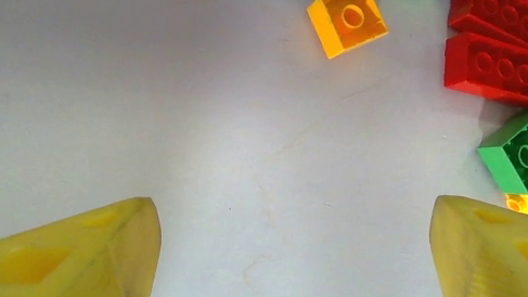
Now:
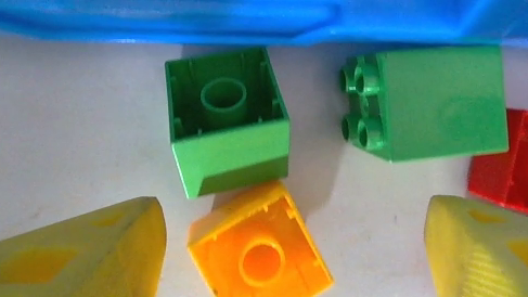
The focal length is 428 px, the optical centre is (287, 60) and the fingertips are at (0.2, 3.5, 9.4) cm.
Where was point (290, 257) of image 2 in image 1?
[365, 17]
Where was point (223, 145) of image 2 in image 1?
out of view
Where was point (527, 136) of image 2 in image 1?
out of view
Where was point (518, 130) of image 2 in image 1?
out of view
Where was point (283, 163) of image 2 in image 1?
out of view
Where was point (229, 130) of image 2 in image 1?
out of view
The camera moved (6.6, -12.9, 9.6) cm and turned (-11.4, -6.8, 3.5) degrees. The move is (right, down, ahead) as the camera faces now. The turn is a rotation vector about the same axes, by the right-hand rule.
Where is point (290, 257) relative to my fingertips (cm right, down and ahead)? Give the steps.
Match in image 1: (365, 17)
Lens distortion: small
Without the rotation = (365, 17) rotated by (11.4, 6.8, -3.5) degrees = (418, -81)
Shift in y = -81 - 257 = -338 px
Pixels from centre = -81 - 60 = -141 px
Depth = (focal length * move down - pixels from centre * move ahead) / shift = (428 * (-12.9) - (-141) * 9.6) / (-338) = (-5521.2 - (-1353.6)) / (-338) = -4167.6 / (-338) = 12.3 cm
Right of the camera = (x - centre x) * depth / focal length = (290 - 287) * 12.3 / 428 = 0.1 cm
Down from the camera = (y - centre y) * depth / focal length = (257 - 60) * 12.3 / 428 = 5.7 cm
Offset = (right, down, depth) - fingertips = (0.1, 5.7, 12.3) - (0.2, 3.5, 9.4) = (-0.1, 2.2, 2.9) cm
Would the fingertips close on that exact spot? no
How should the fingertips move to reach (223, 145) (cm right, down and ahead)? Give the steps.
Match in image 1: out of view, so can't triangulate
Depth by eye ≈ 11.4 cm
Right of the camera = (x - centre x) * depth / focal length = (223 - 287) * 11.4 / 428 = -1.7 cm
Down from the camera = (y - centre y) * depth / focal length = (145 - 60) * 11.4 / 428 = 2.3 cm
Offset = (right, down, depth) - fingertips = (-1.7, 2.3, 11.4) - (0.2, 3.5, 9.4) = (-1.9, -1.2, 2.0) cm
Would the fingertips close on that exact spot? no
